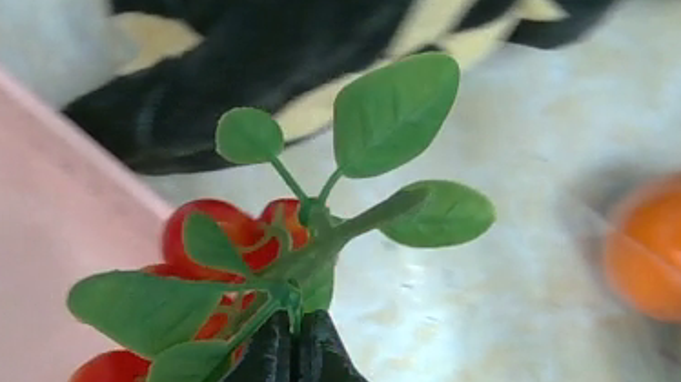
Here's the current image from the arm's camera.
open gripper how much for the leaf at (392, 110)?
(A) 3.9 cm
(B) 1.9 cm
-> B
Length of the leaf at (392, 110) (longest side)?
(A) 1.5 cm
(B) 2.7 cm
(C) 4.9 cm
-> B
